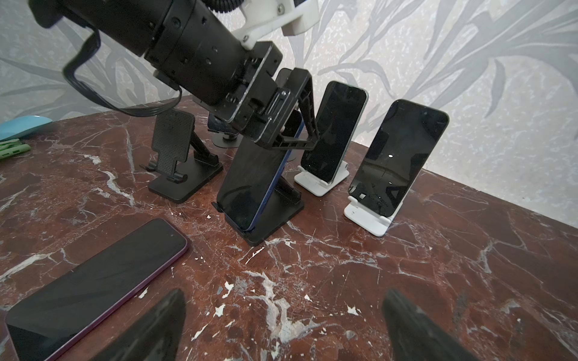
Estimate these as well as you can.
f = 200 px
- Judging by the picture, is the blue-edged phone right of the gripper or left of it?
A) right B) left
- B) left
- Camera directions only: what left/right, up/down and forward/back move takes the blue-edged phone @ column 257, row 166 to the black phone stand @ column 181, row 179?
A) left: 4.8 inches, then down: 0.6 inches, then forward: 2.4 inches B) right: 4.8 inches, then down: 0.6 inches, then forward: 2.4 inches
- A) left: 4.8 inches, then down: 0.6 inches, then forward: 2.4 inches
